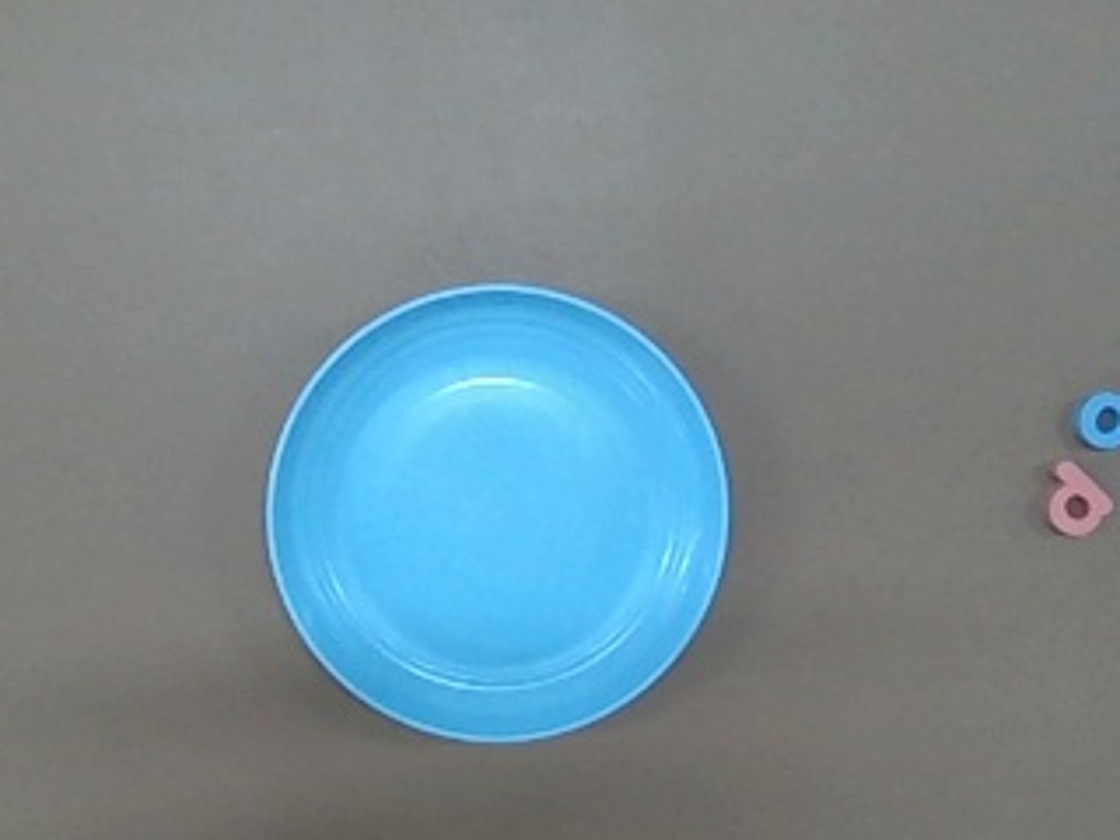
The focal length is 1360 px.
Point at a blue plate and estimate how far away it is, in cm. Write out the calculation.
Pixel: (498, 512)
Edges: (267, 514), (729, 514)
Span in the image = 729 - 267 = 462 px
Real span: about 19.8 cm
Distance from the camera = focal length * real span / span in the image = 1360 * 19.8 / 462 = 58.3 cm
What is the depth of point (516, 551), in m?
0.601
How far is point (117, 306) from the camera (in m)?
0.591
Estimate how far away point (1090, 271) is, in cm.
58.7
